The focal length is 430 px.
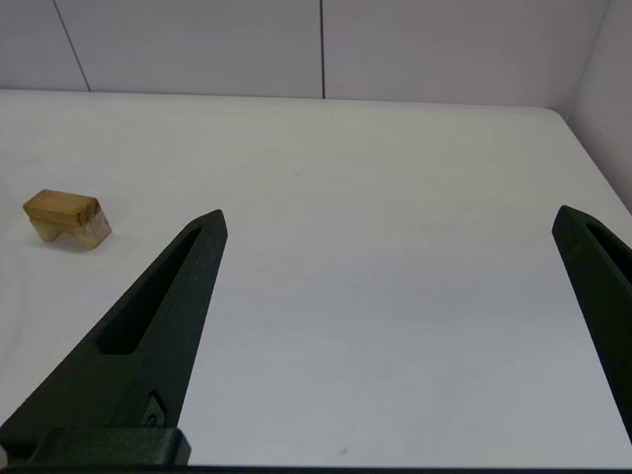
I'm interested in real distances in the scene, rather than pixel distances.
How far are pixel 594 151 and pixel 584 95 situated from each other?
0.10 m

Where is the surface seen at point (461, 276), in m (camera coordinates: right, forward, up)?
(0.132, 0.373, -0.035)

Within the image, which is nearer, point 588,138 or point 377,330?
point 377,330

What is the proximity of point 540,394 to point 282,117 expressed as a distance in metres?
0.53

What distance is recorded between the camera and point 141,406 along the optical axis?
0.07 meters

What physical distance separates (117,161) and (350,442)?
47.4 centimetres

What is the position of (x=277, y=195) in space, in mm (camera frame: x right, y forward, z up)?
(-43, 491, 47)

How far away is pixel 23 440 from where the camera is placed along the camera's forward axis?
6.5 cm

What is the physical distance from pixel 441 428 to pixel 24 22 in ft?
2.60

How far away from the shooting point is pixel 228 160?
1.853 feet

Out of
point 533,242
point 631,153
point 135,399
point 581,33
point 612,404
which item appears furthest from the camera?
point 581,33

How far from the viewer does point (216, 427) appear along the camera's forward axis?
28.0 centimetres

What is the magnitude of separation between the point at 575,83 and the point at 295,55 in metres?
0.43

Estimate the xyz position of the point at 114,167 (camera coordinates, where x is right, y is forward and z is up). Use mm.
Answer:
(-256, 564, 89)

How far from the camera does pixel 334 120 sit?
65.5 cm

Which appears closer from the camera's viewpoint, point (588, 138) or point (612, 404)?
point (612, 404)

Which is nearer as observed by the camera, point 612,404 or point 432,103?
point 612,404

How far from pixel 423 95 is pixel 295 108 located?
0.21 meters

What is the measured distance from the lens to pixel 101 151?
0.60 m

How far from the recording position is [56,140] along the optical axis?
0.64 meters

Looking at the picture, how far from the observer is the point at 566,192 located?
471 mm

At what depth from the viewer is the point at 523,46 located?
59.2 centimetres

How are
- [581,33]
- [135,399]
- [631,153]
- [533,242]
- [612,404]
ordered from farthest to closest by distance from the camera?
[581,33], [631,153], [533,242], [612,404], [135,399]
